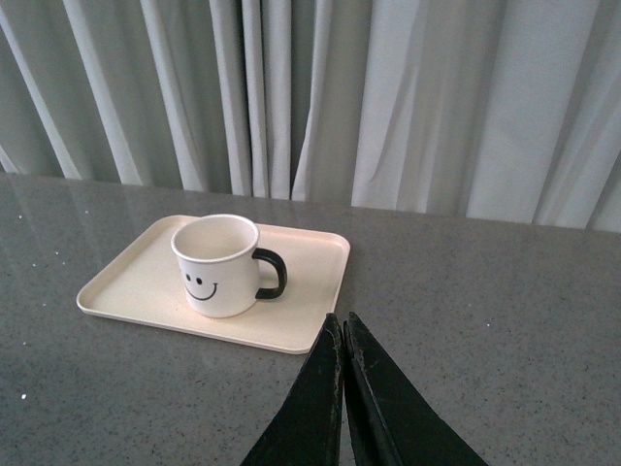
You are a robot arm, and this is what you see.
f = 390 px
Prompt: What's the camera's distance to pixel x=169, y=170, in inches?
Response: 30.4 inches

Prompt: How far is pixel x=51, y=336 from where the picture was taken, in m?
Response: 0.424 meters

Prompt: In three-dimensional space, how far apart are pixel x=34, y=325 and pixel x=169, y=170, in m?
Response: 0.410 meters

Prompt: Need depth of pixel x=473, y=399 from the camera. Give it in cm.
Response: 35.4 centimeters

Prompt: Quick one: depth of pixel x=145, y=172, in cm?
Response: 76.5 centimeters

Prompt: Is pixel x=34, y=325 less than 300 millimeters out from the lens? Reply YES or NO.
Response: NO

